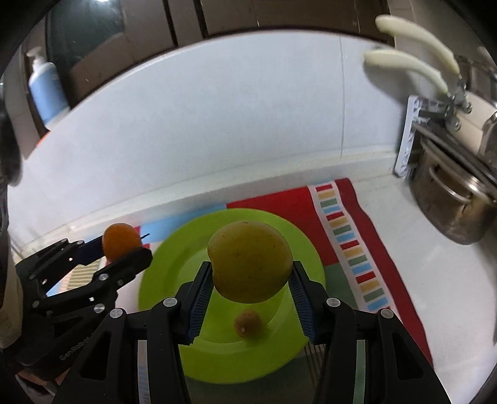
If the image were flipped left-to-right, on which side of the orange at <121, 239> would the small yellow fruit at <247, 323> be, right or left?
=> left
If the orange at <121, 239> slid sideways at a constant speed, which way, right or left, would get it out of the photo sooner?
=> left
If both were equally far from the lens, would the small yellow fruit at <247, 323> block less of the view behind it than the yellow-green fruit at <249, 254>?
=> yes
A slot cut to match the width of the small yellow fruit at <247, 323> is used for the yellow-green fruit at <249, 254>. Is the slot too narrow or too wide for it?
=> too narrow
